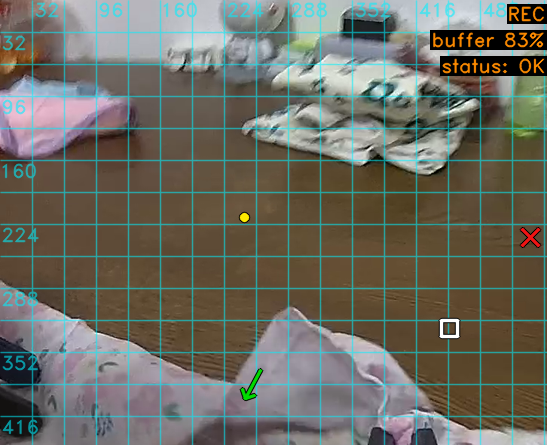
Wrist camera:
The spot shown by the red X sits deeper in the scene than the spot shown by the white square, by 8 centimeters.
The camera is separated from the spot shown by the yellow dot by 38 centimeters.
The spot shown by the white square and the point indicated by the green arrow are 15 centimeters apart.
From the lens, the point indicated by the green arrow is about 16 centimeters away.
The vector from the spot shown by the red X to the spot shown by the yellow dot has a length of 19 centimeters.
